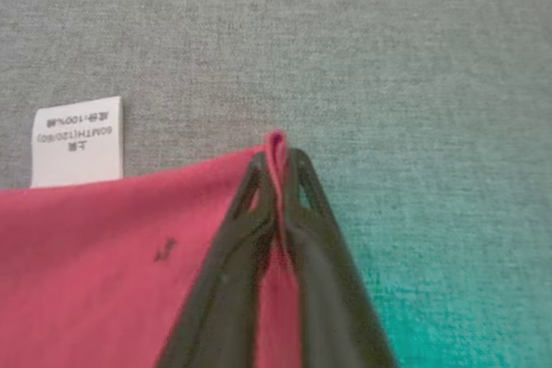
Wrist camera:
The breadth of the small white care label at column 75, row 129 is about 2.7 cm.
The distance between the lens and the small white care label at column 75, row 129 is 11.4 cm.
